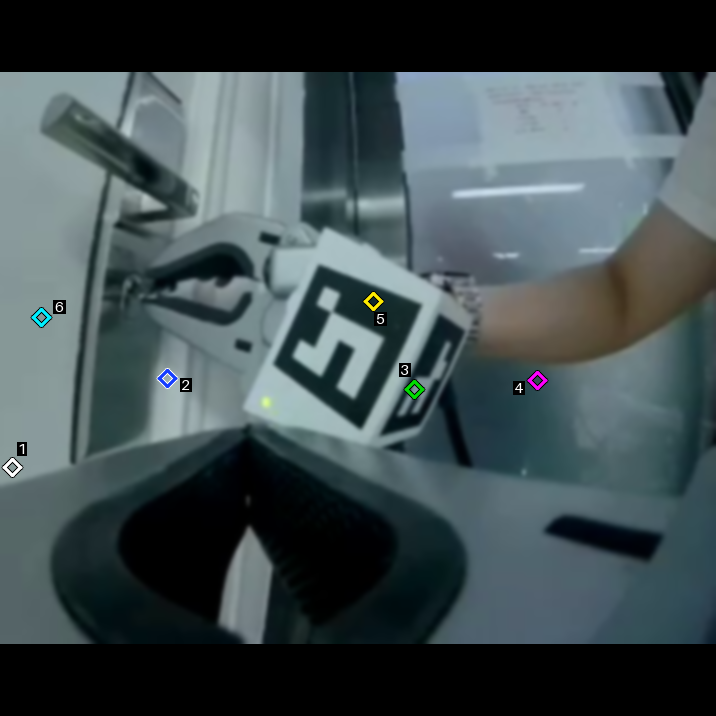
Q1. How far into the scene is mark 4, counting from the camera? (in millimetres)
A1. 653

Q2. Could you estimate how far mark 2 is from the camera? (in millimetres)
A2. 261

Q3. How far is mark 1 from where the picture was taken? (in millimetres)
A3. 137

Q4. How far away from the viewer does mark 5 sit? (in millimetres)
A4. 128

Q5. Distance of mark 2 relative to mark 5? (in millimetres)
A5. 215

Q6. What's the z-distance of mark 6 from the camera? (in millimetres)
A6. 145

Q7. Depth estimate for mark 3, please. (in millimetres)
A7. 136

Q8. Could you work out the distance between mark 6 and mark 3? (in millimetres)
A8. 207

